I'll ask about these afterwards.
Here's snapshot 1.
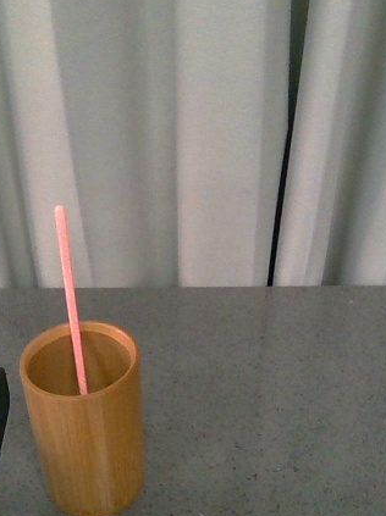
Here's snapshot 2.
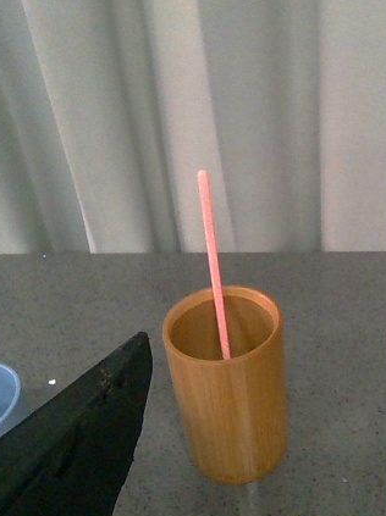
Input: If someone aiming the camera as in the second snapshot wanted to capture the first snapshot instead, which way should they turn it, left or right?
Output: right
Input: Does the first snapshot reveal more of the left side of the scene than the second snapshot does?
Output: no
